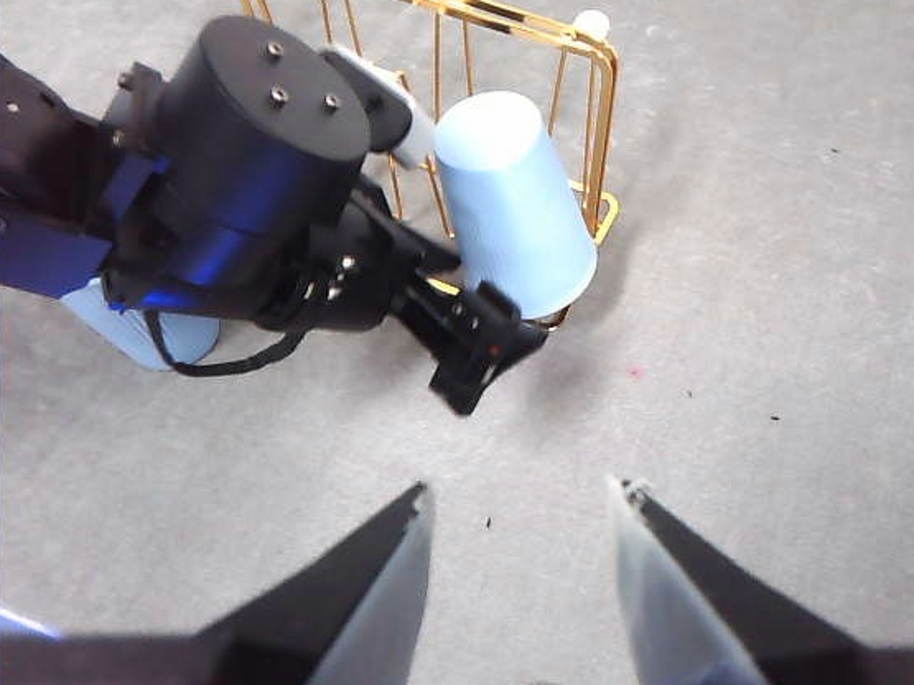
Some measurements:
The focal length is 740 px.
Q: To bring the upright cup located at (132, 333) to the inverted cup located at (514, 205), should the robot move it toward the left or the right side of the image?
A: right
Q: Which way across the photo must the rack located at (486, 5) be dragged so that it reaches the upright cup located at (132, 333)? Answer right or left.
A: left
Q: Is the upright cup located at (132, 333) down or up from the inverted cup located at (514, 205) as it appears in the image?
A: down
